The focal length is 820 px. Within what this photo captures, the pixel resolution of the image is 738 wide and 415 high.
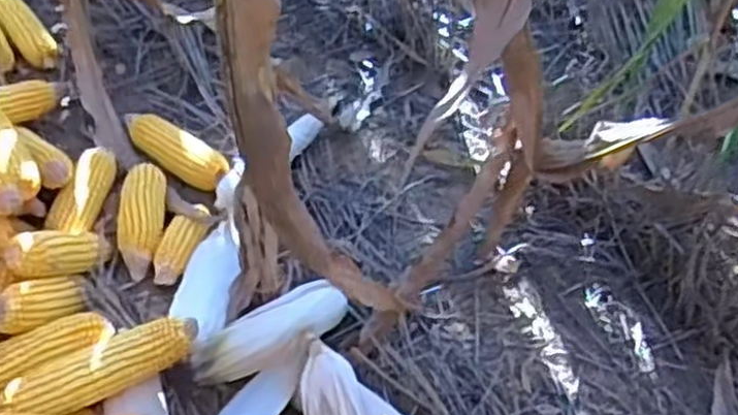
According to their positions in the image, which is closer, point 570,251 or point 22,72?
point 570,251

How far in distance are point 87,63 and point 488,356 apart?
67.5cm

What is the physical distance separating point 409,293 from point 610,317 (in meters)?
0.29

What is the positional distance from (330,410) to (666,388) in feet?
1.38

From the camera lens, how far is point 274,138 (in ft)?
2.19

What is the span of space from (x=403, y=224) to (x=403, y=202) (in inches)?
1.71

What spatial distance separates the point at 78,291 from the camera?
0.94 meters

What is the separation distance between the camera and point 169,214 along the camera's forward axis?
105.7 centimetres

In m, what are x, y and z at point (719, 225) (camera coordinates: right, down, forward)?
(0.424, 0.022, 0.979)

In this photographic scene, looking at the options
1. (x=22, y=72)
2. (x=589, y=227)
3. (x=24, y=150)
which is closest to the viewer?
(x=24, y=150)

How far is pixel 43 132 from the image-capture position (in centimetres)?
115.7

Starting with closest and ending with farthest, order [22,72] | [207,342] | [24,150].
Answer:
[207,342], [24,150], [22,72]

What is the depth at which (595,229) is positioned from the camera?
3.665ft

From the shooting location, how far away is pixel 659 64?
4.378 feet

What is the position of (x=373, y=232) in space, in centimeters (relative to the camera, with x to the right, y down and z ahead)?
(0.5, 3.3, 105.8)

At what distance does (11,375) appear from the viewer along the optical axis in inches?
33.96

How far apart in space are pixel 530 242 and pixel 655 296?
175 mm

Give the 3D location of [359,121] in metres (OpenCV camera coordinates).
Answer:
(-0.014, -0.128, 1.220)

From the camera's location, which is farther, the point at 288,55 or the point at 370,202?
the point at 288,55

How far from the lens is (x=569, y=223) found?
1.14 meters

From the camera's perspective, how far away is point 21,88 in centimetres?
112.4

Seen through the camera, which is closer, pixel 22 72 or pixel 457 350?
pixel 457 350

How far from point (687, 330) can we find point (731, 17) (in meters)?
0.54
